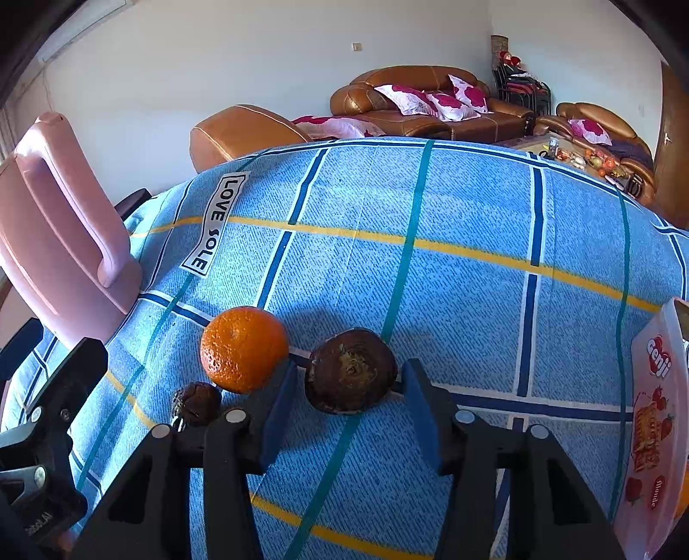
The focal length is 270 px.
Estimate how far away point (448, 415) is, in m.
0.074
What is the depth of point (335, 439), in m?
0.111
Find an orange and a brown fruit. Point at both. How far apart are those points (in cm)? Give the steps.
Orange: pixel (245, 343), depth ≈ 11.5 cm
Brown fruit: pixel (352, 370), depth ≈ 10.6 cm
Gap in the image plane ≈ 5.0 cm
Depth gap = 11.5 − 10.6 = 0.9 cm
Straight-line distance = √(gap in the image plane² + depth gap²) = √(5.0² + 0.9²) = 5.1 cm
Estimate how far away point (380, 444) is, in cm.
10.5
